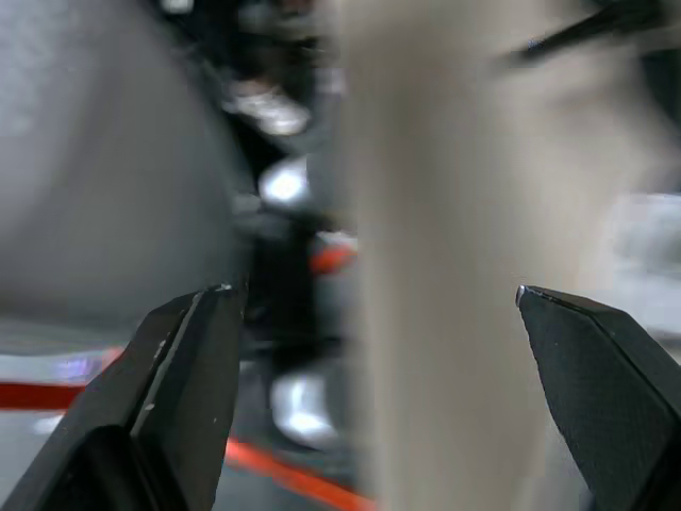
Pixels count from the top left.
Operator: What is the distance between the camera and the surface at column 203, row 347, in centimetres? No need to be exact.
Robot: 7cm
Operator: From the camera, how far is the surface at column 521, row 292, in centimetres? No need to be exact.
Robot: 10cm
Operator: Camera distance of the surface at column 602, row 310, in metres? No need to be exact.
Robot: 0.08m
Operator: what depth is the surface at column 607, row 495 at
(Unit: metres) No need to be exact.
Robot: 0.07m
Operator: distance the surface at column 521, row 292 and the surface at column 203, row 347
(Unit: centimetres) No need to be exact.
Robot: 7cm
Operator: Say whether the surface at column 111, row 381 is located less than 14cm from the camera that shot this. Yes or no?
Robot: yes
